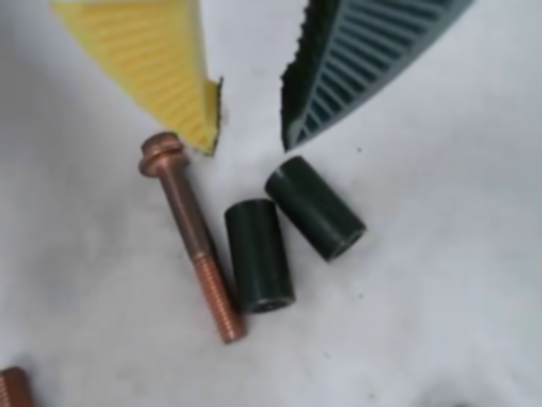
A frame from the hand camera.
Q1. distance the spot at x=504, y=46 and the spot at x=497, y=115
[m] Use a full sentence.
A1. distance from the spot at x=504, y=46 to the spot at x=497, y=115 is roughly 0.036 m

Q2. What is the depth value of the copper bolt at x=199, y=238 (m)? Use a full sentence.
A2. The image puts the copper bolt at x=199, y=238 at a depth of 0.160 m.

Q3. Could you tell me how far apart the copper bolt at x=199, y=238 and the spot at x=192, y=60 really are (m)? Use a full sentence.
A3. The Euclidean distance from the copper bolt at x=199, y=238 to the spot at x=192, y=60 measures 0.075 m.

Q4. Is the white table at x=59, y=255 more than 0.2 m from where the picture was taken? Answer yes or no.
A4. no

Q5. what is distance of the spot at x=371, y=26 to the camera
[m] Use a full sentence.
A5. Along the camera's viewing axis, the spot at x=371, y=26 is 0.089 m out.

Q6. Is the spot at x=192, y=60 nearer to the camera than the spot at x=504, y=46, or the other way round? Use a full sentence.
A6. Of the spot at x=504, y=46 and the spot at x=192, y=60, the one in front from the camera's view is the spot at x=192, y=60.

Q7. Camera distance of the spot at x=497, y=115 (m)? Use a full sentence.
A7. The camera depth at the spot at x=497, y=115 is 0.198 m.

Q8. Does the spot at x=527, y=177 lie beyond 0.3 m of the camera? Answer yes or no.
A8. no

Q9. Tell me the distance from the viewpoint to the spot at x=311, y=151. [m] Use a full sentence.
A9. The estimated depth of the spot at x=311, y=151 from the camera is 0.185 m.

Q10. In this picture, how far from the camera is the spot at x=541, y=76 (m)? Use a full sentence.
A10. The distance from the camera to the spot at x=541, y=76 comes out to 0.207 m.

